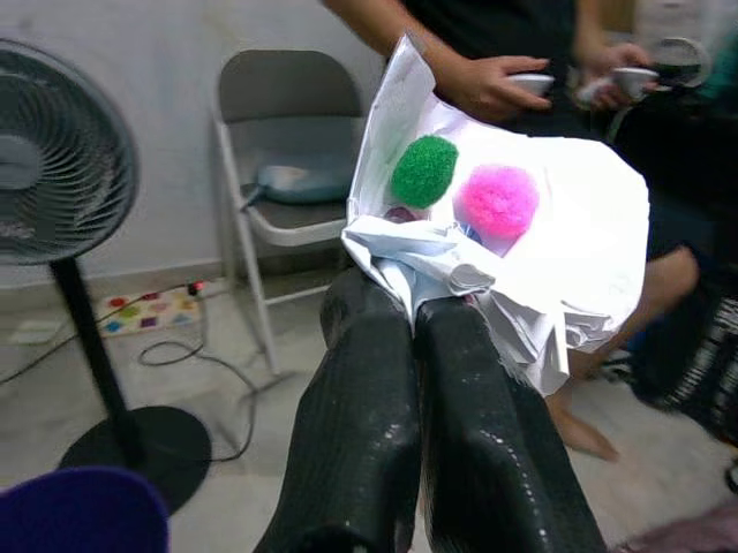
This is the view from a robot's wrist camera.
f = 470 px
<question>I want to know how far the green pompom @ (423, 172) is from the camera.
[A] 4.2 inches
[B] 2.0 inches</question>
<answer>A</answer>
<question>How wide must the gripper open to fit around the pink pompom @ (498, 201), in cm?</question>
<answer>1.9 centimeters</answer>
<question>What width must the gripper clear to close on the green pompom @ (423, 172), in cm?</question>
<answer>1.3 centimeters</answer>
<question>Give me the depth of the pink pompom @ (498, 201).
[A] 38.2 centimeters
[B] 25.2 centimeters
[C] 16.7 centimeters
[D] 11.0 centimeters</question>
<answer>D</answer>
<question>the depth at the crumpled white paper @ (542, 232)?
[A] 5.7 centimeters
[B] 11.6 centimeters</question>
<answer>B</answer>
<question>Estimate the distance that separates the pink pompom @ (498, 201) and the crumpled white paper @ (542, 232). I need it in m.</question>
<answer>0.015 meters</answer>
